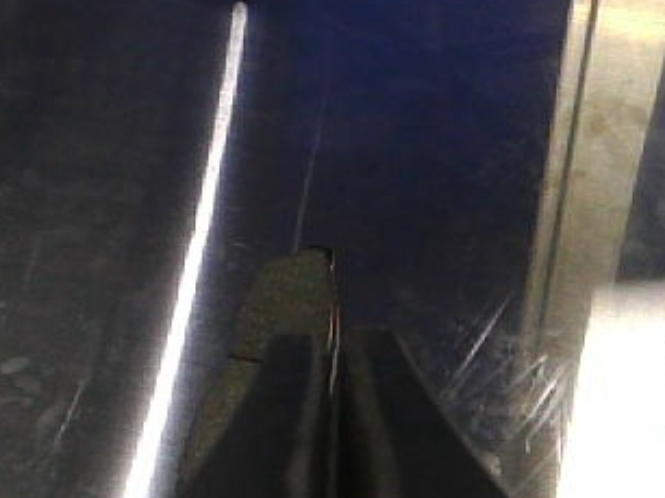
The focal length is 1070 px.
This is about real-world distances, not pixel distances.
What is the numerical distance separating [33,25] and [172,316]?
7.28 inches

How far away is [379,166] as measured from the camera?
42.5 centimetres

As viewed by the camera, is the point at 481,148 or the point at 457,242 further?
the point at 481,148

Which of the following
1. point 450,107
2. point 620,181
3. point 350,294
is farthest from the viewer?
point 450,107

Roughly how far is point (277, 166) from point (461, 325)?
0.103 meters

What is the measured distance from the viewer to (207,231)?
0.406 meters

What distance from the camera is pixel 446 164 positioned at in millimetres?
424

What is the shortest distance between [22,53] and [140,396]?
0.194 meters

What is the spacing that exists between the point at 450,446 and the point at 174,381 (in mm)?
279

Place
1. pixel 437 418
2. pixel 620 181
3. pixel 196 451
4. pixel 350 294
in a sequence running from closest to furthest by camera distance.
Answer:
pixel 437 418
pixel 196 451
pixel 350 294
pixel 620 181

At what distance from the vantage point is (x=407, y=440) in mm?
93

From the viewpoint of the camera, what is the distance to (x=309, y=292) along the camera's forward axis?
370mm

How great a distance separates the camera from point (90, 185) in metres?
0.422

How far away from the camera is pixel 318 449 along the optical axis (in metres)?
0.096

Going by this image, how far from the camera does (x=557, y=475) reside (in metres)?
0.339

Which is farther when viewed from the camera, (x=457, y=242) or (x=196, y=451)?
(x=457, y=242)

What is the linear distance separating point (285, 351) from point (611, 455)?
0.252 meters

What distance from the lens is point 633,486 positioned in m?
0.336

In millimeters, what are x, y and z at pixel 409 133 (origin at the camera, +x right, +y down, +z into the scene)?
(32, -47, 436)

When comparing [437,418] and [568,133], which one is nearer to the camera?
[437,418]

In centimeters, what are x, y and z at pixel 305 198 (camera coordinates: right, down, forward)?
(-1.0, -1.9, 41.4)

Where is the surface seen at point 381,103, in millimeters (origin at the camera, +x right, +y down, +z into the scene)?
(21, -61, 448)

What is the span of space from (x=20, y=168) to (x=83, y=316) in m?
0.082
